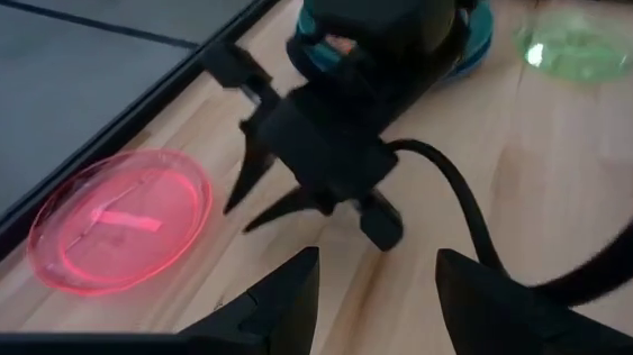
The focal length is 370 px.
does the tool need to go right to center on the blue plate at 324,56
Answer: No
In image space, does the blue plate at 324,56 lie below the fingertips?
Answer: No
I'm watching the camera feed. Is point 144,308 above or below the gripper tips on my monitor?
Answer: Below
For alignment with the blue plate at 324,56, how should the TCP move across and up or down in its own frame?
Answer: 4.4cm to the left, 7.5cm up
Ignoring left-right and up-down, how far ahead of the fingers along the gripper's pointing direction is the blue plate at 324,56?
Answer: 37.7cm
